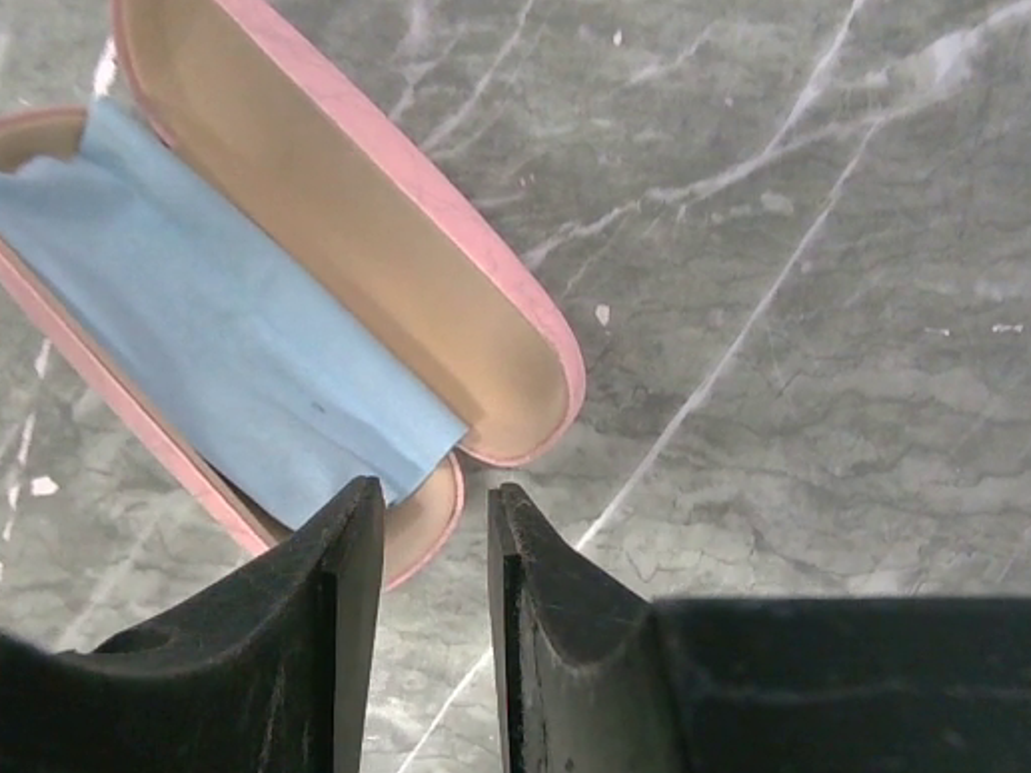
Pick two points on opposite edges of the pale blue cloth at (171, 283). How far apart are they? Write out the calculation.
Physical size ~ 13.2 cm
Edge pixels: (42, 158), (396, 501)
Apparent size = sqrt((396 - 42)**2 + (501 - 158)**2) = 493 px
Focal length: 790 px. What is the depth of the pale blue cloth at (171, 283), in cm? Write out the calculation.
Depth = focal length * physical size / apparent size = 790 * 13.2 / 493 = 21.2 cm
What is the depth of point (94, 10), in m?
0.235
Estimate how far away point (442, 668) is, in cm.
22.6
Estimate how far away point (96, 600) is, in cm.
24.1
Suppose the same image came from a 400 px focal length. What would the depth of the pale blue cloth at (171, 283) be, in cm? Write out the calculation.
Depth = focal length * physical size / apparent size = 400 * 13.2 / 493 = 10.7 cm
